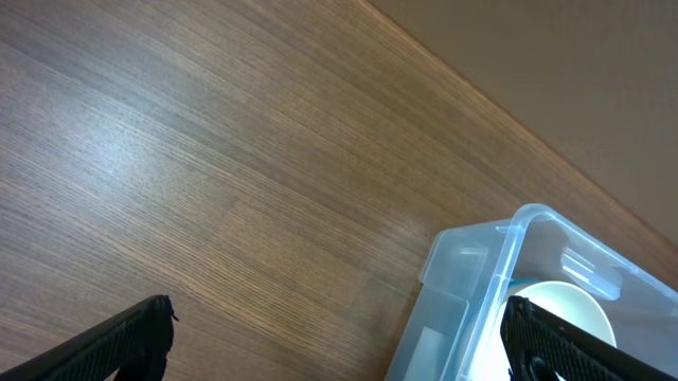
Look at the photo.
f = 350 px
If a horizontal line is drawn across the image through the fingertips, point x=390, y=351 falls below it.
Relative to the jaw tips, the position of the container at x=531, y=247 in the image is higher.
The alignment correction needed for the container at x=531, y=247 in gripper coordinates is 18.9 cm to the right and 12.5 cm down.
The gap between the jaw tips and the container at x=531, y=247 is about 30.8 cm.
